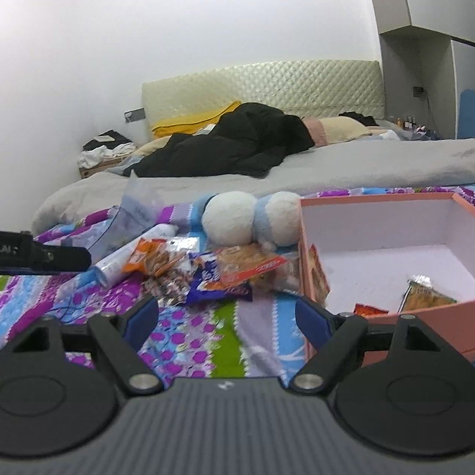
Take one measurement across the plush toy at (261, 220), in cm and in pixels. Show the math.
True span ~ 20.7 cm
Endpoints: (201, 220), (299, 220)
Span in the image = 299 - 201 = 98 px
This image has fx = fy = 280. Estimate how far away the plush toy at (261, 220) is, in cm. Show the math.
Distance from the camera = focal length * true span / span in the image = 280 * 20.7 / 98 = 59.1 cm
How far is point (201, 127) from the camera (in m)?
1.80
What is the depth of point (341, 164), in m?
0.81
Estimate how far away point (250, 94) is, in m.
1.84
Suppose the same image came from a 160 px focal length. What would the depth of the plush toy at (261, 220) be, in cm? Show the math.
Distance from the camera = focal length * true span / span in the image = 160 * 20.7 / 98 = 33.8 cm
